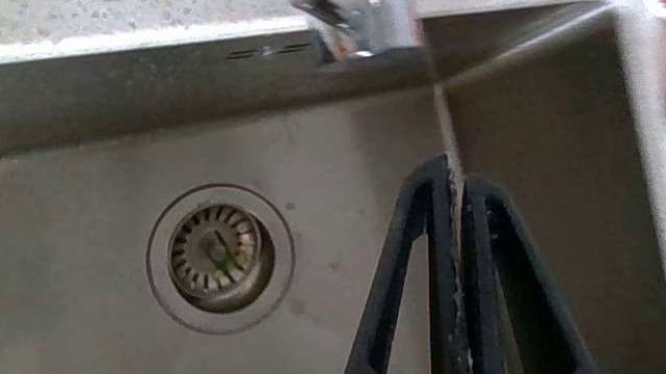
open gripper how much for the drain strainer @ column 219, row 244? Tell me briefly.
The breadth of the drain strainer @ column 219, row 244 is about 115 millimeters.

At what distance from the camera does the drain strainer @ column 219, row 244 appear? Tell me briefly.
The drain strainer @ column 219, row 244 lies at roughly 536 millimeters from the camera.

